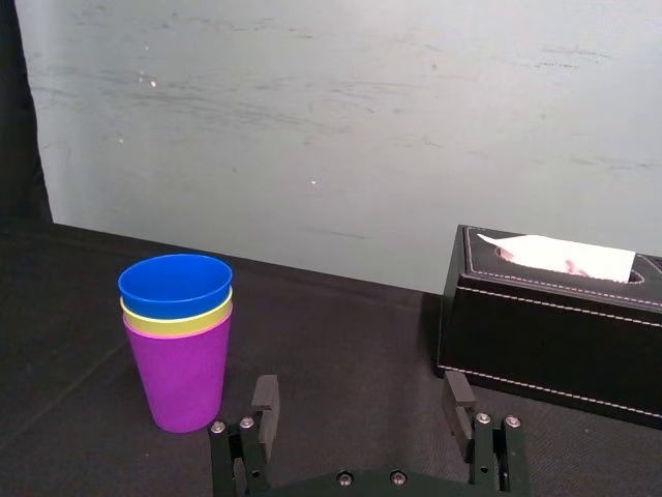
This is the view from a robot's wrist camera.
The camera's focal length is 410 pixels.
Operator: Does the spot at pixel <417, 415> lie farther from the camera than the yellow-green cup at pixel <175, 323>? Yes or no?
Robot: yes
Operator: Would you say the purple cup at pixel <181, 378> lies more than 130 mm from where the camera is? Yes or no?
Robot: yes
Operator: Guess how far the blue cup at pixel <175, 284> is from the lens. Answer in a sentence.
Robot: From the viewpoint of this photo, the blue cup at pixel <175, 284> is 270 mm away.
